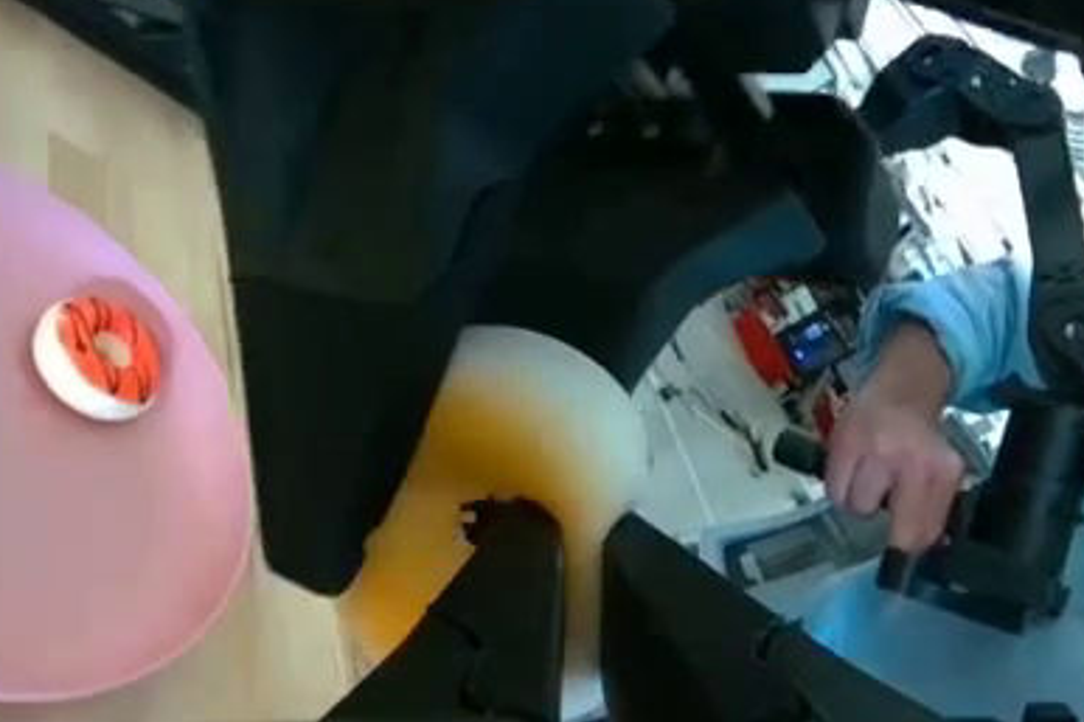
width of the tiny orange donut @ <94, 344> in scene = 4.7 centimetres.
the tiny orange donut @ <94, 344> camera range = 33.5 centimetres.
